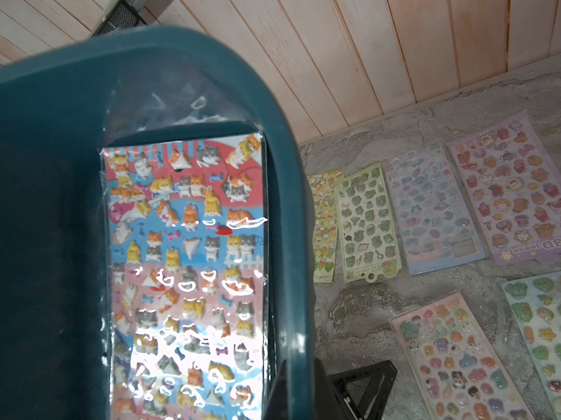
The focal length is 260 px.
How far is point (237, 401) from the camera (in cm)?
12.7
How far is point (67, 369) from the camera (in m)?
0.140
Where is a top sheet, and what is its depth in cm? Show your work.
Position in the image: (535, 221)
Opposite edges: (494, 125), (553, 263)
Size in the image = √((553 − 494)² + (263 − 125)²) = 150 px
Physical size ≈ 19.8 cm
Distance from the camera = focal length × physical size ÷ size in the image = 260 × 19.8 ÷ 150 = 34.3 cm
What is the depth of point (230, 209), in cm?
12.8
